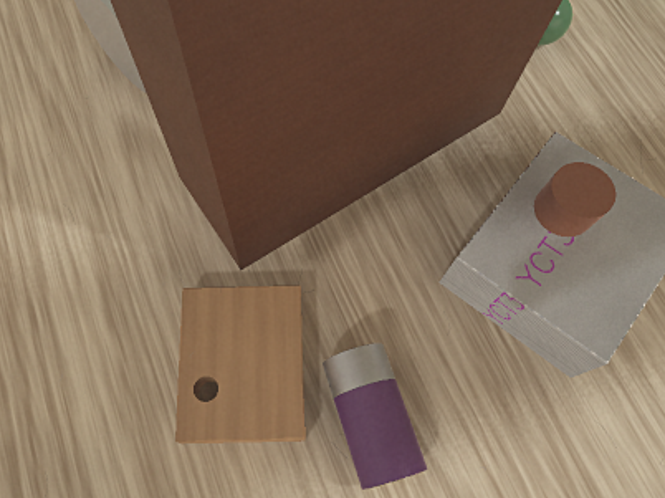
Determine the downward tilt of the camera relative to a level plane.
About 68 degrees
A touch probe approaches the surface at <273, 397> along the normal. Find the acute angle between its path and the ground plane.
About 90 degrees
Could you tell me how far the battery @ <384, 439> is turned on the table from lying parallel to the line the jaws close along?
About 73 degrees
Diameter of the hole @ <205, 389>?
About 0.01 m
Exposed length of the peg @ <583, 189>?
About 0.02 m
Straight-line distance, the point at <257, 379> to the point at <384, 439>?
About 0.05 m
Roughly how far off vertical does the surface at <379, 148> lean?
About 0 degrees
